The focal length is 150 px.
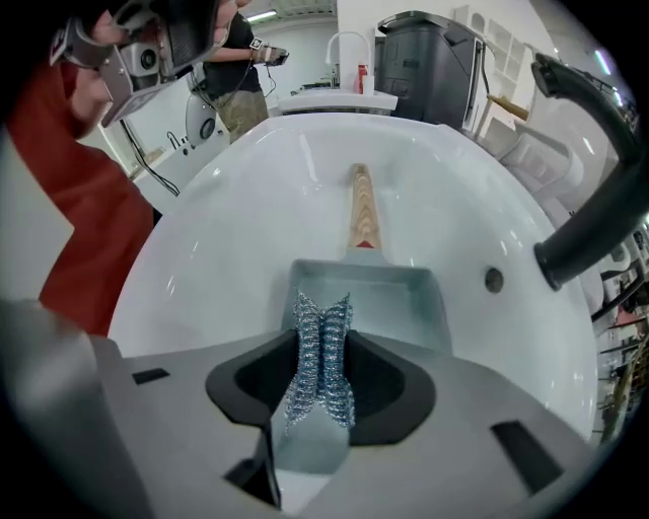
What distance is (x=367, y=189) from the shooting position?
0.200 m

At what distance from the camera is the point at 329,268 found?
0.551 feet

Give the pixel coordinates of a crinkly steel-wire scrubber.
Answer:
[322,356]

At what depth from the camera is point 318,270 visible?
0.172 meters

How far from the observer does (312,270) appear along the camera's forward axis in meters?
0.173

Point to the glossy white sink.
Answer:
(234,224)

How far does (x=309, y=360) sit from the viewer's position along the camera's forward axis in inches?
2.93
